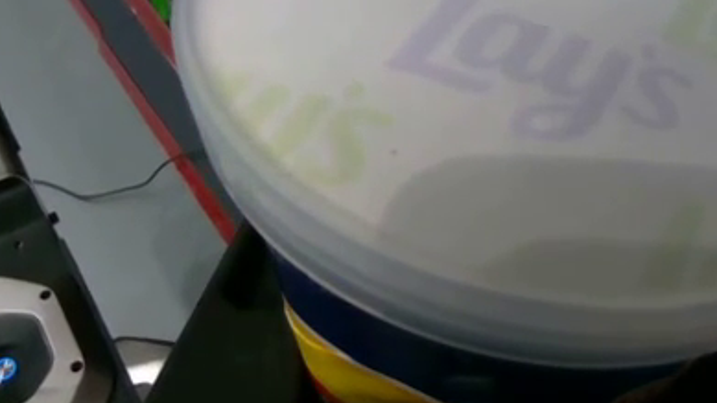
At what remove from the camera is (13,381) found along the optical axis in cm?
41.3

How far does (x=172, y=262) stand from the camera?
50.65 inches

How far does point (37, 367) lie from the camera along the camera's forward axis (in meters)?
0.417

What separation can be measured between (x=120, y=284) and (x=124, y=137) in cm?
35.0

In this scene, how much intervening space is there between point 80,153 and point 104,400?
112.2 cm

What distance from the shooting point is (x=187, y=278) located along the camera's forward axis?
126.9cm

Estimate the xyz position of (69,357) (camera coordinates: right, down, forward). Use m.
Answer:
(-0.190, 0.102, 0.418)

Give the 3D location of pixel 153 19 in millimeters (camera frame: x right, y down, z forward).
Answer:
(-319, -286, 946)

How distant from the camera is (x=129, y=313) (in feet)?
4.092

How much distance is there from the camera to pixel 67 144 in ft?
4.637

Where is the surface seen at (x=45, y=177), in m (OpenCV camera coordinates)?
(-0.694, -0.055, 1.379)

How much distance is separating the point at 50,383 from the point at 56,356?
0.017 metres

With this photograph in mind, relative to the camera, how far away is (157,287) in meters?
1.266

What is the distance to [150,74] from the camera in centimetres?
136.9

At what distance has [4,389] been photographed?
412 mm

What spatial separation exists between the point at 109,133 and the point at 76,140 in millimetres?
75
